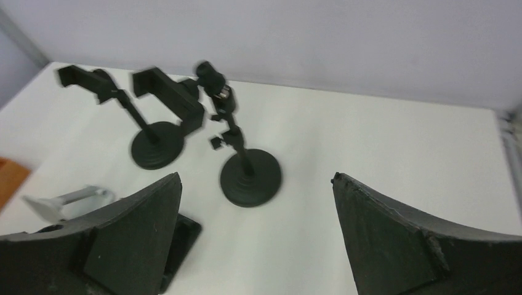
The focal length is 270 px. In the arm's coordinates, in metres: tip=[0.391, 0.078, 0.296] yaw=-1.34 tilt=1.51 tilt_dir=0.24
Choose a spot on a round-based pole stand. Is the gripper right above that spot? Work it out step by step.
Round-based pole stand: at (248, 190)
Spot straight below the gripper: (279, 275)
Offset right in the image ≈ -0.046 m
Offset up in the image ≈ 0.133 m
Image right, in the arm's axes = (cos(yaw), sin(yaw)) = (cos(-1.34), sin(-1.34)) = (0.229, -0.973)
Image up, in the arm's axes = (-sin(yaw), cos(yaw)) = (0.973, 0.229)
Move = offset right × image right + offset up × image up = -0.046 × (0.229, -0.973) + 0.133 × (0.973, 0.229) = (0.119, 0.075) m
Goal = tip + move = (0.391, 0.078) + (0.119, 0.075) = (0.510, 0.153) m
Distance to move = √(0.119² + 0.075²) = 0.141 m
Lined up (within 0.02 m)? 0.141 ≥ 0.02, so no
